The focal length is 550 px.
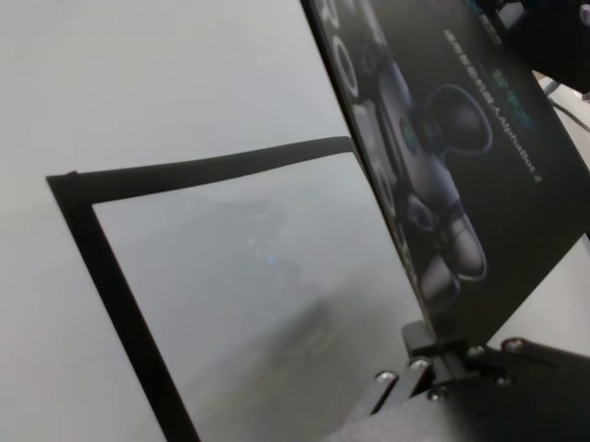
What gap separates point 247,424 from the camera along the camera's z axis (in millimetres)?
289

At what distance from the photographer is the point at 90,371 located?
243 millimetres

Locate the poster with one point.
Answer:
[462,166]

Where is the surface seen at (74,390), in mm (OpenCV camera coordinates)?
(-96, 67, 236)

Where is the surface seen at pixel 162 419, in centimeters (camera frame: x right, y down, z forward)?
(-6.4, 8.7, 25.9)

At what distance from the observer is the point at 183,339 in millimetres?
280

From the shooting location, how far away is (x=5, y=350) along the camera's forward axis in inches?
8.80

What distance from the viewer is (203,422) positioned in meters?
0.27

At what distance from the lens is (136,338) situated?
26.4 centimetres

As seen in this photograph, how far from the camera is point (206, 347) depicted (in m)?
0.29

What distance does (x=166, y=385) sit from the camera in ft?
0.87
